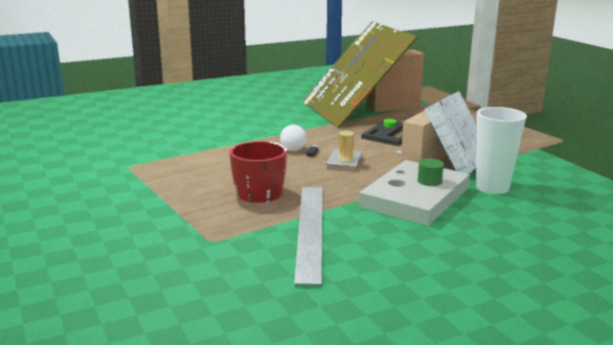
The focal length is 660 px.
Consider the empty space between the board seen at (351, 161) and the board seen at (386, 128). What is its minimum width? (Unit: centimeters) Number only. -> 8
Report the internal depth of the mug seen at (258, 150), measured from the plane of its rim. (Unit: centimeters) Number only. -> 6
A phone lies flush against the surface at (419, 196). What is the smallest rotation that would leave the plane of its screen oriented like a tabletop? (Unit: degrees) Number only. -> 0
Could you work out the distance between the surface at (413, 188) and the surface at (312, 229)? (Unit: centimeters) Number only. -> 16
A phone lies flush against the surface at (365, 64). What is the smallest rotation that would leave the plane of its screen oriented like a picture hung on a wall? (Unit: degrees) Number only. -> 45
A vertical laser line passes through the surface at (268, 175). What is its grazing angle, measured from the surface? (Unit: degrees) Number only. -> 5
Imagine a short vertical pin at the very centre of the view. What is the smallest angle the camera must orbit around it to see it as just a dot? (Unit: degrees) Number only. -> 68
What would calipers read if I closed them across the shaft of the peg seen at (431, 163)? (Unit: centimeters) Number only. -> 3
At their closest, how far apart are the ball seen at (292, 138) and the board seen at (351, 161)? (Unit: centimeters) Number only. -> 5
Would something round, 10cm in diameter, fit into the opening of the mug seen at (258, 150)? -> no
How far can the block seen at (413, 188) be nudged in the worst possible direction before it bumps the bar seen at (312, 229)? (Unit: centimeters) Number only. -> 5
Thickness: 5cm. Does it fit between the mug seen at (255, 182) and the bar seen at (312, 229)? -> no
